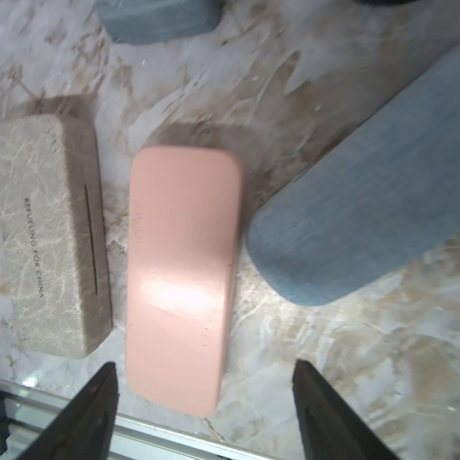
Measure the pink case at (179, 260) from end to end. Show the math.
Actual span ≈ 15.9 cm
Edge pixels: (166, 406), (190, 147)
Apparent span = sqrt((190 - 166)^2 + (406 - 147)^2) = 260 px
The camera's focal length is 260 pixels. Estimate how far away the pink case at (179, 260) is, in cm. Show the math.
Distance from the camera = focal length * actual span / apparent span = 260 * 15.9 / 260 = 15.9 cm
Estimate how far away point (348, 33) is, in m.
0.14
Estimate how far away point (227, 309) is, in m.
0.15
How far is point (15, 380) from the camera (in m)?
0.26
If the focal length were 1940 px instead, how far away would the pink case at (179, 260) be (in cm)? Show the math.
Distance from the camera = focal length * actual span / apparent span = 1940 * 15.9 / 260 = 118.6 cm
